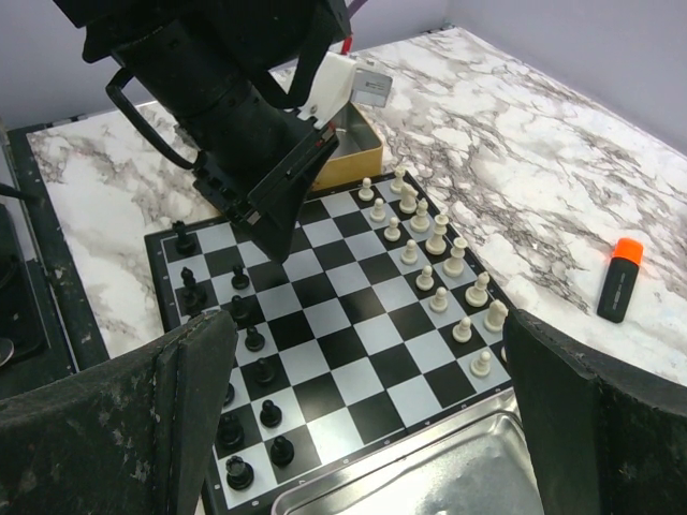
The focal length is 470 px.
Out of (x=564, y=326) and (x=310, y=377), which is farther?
(x=564, y=326)

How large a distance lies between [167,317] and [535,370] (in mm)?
342

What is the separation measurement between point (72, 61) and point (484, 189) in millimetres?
542

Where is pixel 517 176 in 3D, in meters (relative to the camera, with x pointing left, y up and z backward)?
(-0.213, 0.099, -0.551)

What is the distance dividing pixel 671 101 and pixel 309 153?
55.5 centimetres

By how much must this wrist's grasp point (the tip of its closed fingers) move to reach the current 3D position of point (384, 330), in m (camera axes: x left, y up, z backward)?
(-0.027, -0.041, -0.238)

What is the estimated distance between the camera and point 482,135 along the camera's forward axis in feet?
1.992

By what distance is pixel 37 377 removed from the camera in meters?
0.378

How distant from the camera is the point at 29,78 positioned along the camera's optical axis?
0.610 m

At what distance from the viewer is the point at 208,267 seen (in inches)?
16.99

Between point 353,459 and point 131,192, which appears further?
point 131,192

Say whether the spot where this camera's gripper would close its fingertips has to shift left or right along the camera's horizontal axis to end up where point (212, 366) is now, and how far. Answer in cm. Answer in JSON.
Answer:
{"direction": "left", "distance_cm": 4.4}

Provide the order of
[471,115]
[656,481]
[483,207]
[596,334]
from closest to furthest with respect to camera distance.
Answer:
[656,481]
[596,334]
[483,207]
[471,115]

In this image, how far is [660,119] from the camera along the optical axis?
24.23 inches

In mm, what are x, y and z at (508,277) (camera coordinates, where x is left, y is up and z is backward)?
(-163, -20, -447)

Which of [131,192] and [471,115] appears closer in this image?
[131,192]

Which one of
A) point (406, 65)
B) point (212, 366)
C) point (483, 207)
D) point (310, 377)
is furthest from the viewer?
point (406, 65)

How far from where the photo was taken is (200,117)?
11.20 inches

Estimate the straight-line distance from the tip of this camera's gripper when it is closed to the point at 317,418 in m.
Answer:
0.214

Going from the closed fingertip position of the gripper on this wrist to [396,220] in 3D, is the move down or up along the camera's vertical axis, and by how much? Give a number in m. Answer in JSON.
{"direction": "up", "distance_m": 0.055}

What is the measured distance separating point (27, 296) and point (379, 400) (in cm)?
31.7

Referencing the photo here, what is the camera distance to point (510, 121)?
0.630m

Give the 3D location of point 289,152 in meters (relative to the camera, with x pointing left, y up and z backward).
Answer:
(0.036, 0.071, -0.319)

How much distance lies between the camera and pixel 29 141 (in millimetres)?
580

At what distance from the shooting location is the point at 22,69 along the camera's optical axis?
600 millimetres

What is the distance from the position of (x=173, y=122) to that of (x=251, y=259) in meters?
0.277

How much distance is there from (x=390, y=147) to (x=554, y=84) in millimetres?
326
